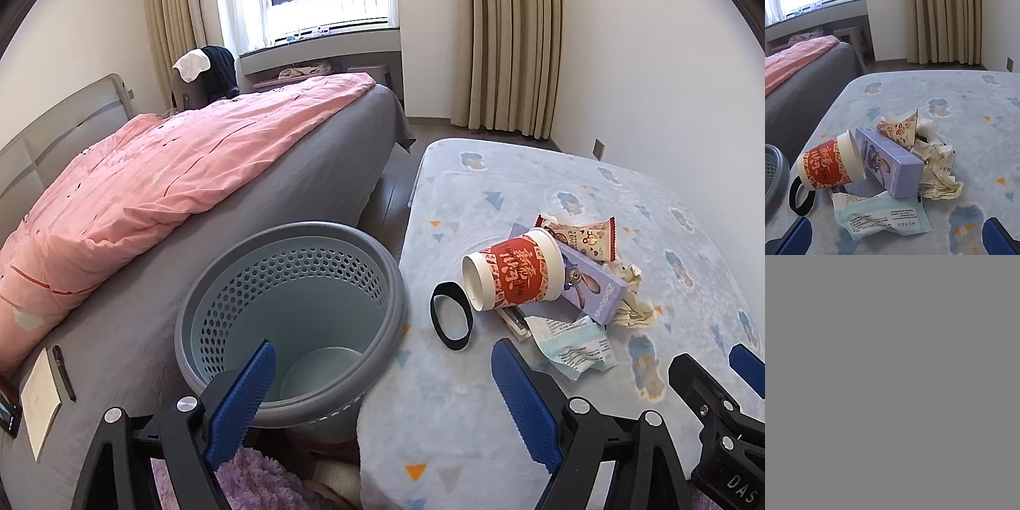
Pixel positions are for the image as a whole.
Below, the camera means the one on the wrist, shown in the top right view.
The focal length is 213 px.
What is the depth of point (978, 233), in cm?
23.3
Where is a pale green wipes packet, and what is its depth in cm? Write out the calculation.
Location: (887, 217)
Edge pixels: (880, 193), (882, 231)
Span in pixels = sqrt((882 - 880)^2 + (231 - 193)^2) = 38 px
Actual span ≈ 4.4 cm
Distance from the camera = focal length * actual span / span in pixels = 213 * 4.4 / 38 = 24.7 cm
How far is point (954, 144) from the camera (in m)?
0.36
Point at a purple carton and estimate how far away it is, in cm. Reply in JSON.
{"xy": [887, 163], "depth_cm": 24.9}
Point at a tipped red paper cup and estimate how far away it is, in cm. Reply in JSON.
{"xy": [828, 164], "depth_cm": 25.3}
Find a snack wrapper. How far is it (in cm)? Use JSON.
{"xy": [899, 128], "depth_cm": 28.7}
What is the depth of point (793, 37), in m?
2.00
